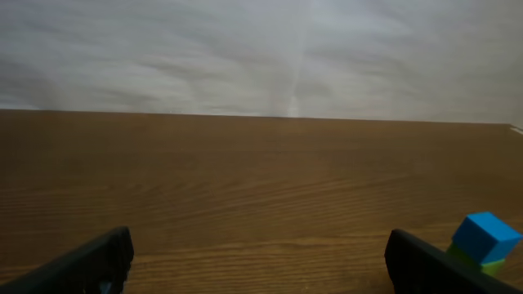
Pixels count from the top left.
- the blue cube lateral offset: Right by 16.6 centimetres.
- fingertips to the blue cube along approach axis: 8.5 centimetres.
